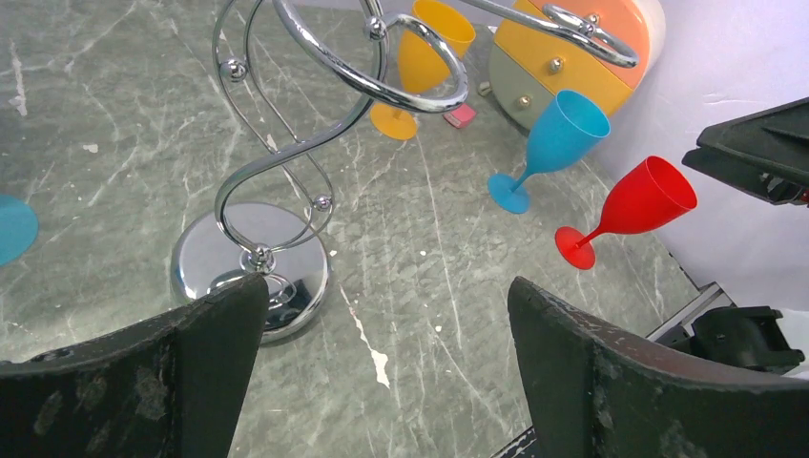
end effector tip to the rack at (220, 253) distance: 28.1 centimeters
